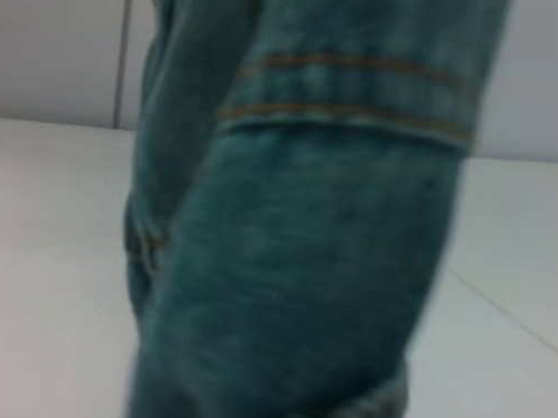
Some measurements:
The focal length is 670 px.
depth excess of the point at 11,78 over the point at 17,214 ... 18.5 cm.
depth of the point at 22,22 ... 63.7 cm.
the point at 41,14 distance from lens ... 63.9 cm.
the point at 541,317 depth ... 49.2 cm.
